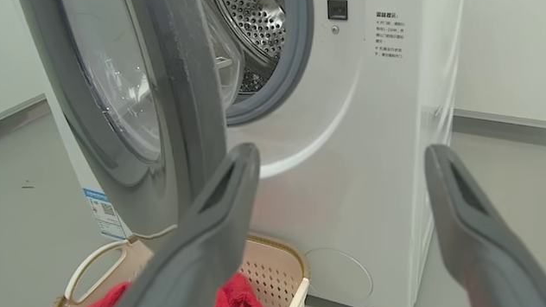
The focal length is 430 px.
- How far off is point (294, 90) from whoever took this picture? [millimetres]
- 529 millimetres from the camera.
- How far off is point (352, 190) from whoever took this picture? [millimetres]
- 535 millimetres from the camera.
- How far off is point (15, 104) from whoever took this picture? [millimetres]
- 1278 millimetres from the camera.
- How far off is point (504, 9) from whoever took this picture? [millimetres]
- 903 millimetres from the camera.
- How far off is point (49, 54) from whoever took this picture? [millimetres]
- 605 millimetres from the camera.
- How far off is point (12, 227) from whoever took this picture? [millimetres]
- 979 millimetres from the camera.
